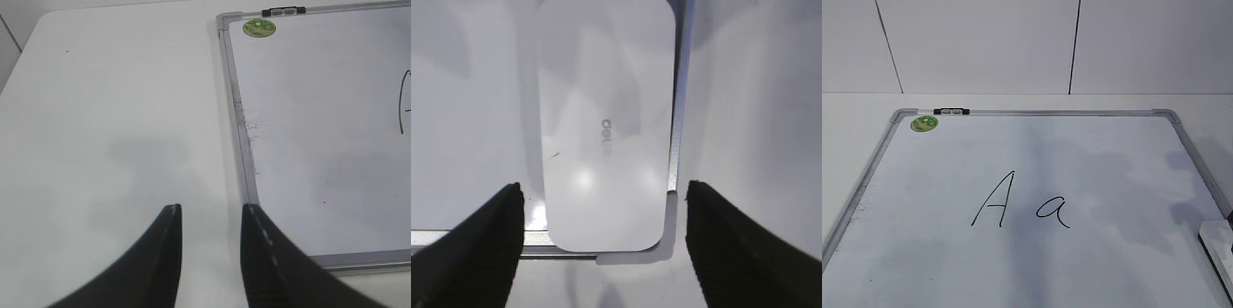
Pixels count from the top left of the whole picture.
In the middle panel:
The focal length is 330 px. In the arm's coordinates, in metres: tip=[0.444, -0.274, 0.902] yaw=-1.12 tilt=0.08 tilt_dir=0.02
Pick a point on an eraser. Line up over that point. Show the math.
Eraser: pixel (604, 118)
Spot straight below the gripper: (600, 159)
Error right in the image ≈ 0.003 m
Error up in the image ≈ 0.020 m
Image right, in the arm's axes = (cos(yaw), sin(yaw)) = (cos(-1.12), sin(-1.12)) = (0.436, -0.900)
Image up, in the arm's axes = (-sin(yaw), cos(yaw)) = (0.900, 0.436)
Move = error right × image right + error up × image up = 0.003 × (0.436, -0.900) + 0.020 × (0.900, 0.436) = (0.019, 0.006) m
New position = tip + move = (0.444, -0.274) + (0.019, 0.006) = (0.463, -0.268) m
Length of the move = √(0.019² + 0.006²) = 0.01992 m
Lined up to begin with (within 0.02 m)? 0.01992 < 0.02, so yes
